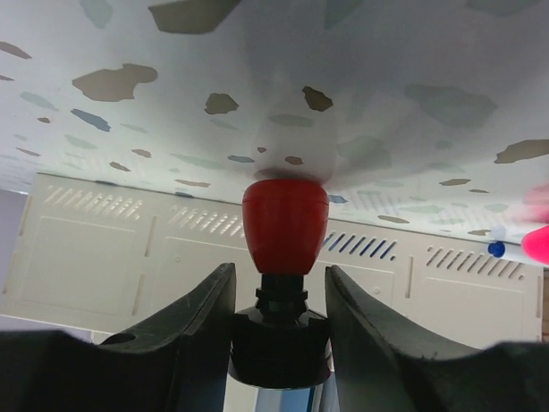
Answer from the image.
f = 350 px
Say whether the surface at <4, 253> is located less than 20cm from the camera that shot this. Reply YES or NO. NO
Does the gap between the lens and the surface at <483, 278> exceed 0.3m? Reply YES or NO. NO
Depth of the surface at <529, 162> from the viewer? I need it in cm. I'd say 8.8cm.
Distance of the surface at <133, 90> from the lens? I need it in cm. Roughly 8.6cm from the viewpoint.
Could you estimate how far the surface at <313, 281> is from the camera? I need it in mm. It's roughly 204mm from the lens.
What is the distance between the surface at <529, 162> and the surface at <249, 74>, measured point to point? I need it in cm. Approximately 7.4cm.
